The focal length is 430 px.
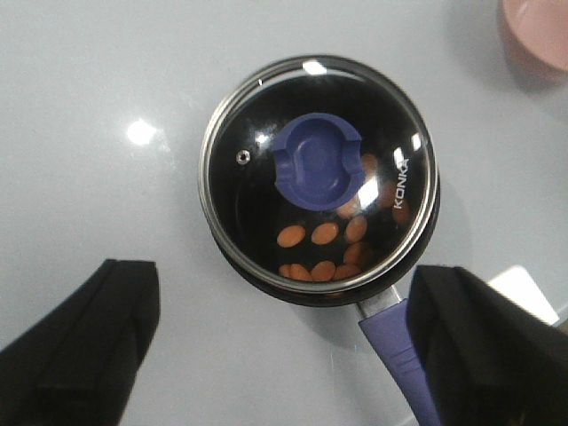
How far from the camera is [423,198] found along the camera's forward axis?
307 millimetres

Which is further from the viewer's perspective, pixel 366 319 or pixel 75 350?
pixel 366 319

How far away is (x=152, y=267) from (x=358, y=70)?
0.26 m

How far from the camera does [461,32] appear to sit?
431 millimetres

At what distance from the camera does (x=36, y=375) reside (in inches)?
2.79

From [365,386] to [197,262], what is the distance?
18.1 centimetres

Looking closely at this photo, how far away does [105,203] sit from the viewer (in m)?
0.42

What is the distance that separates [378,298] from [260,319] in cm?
12.4

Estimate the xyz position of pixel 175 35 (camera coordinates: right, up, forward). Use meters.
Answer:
(-0.113, 0.163, 0.450)

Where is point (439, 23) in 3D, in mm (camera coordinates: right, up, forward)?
(153, 168, 434)

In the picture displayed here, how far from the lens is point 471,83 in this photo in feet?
1.38

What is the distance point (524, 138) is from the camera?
407mm

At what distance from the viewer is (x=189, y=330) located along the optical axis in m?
0.39

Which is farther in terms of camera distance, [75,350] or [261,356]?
[261,356]

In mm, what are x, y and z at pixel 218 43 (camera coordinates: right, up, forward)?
(-67, 152, 446)

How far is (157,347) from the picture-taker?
384 mm

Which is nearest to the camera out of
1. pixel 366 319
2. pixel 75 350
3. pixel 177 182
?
pixel 75 350

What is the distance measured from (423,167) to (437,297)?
0.23 meters

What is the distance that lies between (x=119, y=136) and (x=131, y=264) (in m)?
0.36

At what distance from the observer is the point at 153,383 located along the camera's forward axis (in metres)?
0.38

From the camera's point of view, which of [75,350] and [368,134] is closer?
[75,350]

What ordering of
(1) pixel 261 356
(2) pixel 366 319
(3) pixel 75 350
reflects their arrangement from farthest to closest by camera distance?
(1) pixel 261 356, (2) pixel 366 319, (3) pixel 75 350

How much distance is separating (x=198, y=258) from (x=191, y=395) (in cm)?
11.5
